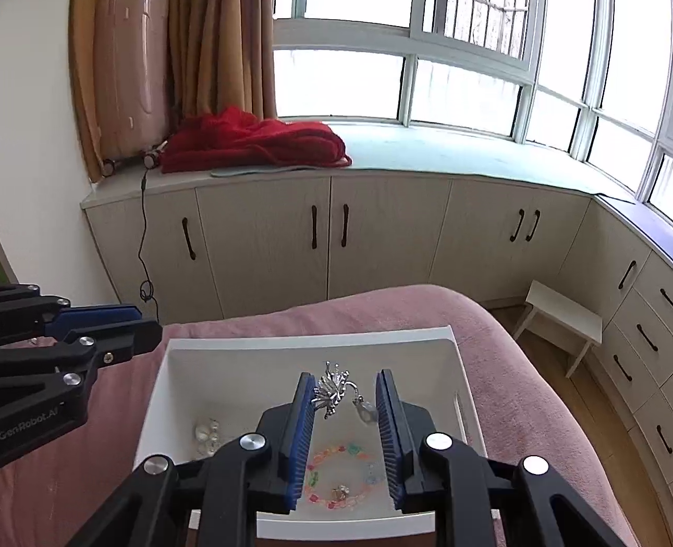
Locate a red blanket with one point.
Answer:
[254, 143]

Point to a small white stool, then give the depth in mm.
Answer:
(559,320), 938 mm

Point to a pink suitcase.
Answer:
[131,72]

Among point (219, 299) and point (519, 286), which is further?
point (519, 286)

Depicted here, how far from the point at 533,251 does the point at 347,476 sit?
1139 mm

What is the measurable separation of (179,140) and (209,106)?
0.584ft

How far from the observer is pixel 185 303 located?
946 mm

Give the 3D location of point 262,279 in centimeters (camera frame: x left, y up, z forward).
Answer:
(22.2, -1.6, 95.4)

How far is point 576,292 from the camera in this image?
108.2 cm

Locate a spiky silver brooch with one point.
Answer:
(334, 393)

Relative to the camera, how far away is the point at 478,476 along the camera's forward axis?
5.8cm

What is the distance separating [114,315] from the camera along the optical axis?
14.4cm

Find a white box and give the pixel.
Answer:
(462, 364)

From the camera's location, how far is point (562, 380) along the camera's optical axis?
0.973 m

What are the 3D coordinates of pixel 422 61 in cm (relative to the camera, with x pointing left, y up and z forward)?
(-37.7, 97.6, 118.9)

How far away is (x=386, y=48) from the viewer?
1.097 m

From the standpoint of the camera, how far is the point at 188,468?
69mm

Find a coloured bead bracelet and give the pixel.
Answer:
(342, 474)

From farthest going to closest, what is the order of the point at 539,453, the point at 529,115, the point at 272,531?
the point at 529,115 → the point at 539,453 → the point at 272,531

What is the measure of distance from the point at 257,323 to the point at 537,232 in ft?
3.480

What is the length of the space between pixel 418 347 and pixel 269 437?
9.09 inches

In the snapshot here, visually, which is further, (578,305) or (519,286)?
(519,286)

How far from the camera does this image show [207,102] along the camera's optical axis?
0.885 metres
